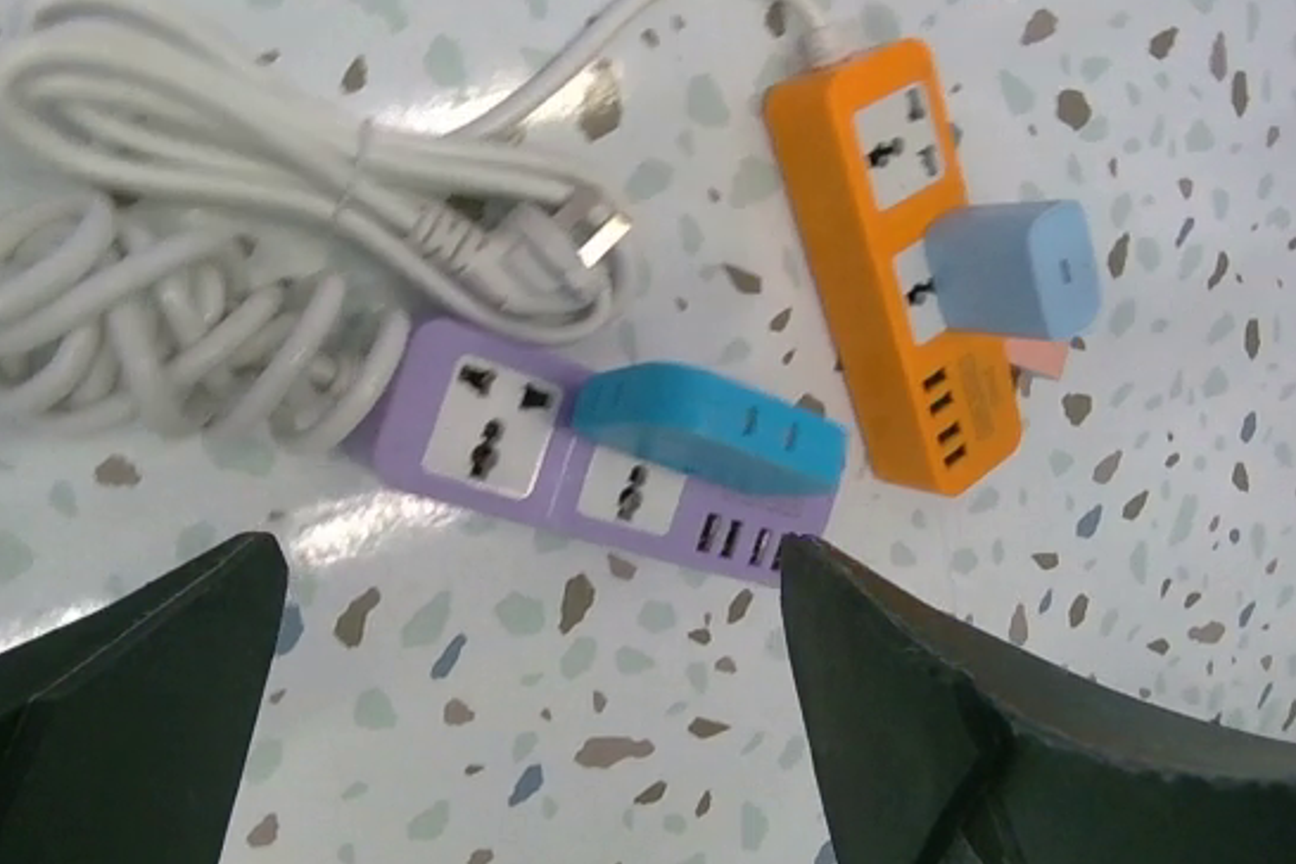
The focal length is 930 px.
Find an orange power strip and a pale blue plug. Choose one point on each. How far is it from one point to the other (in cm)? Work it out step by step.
Orange power strip: at (862, 141), depth ≈ 29.5 cm
Pale blue plug: at (1009, 264), depth ≈ 28.4 cm
Difference in the image plane ≈ 5.9 cm
Depth difference = 29.5 − 28.4 = 1.1 cm
Distance = √(difference in the image plane² + depth difference²) = √(5.9² + 1.1²) = 6.0 cm
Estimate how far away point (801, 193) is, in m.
0.315
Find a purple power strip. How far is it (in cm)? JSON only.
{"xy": [689, 521], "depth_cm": 29.0}
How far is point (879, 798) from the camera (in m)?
0.102
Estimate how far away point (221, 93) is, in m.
0.215
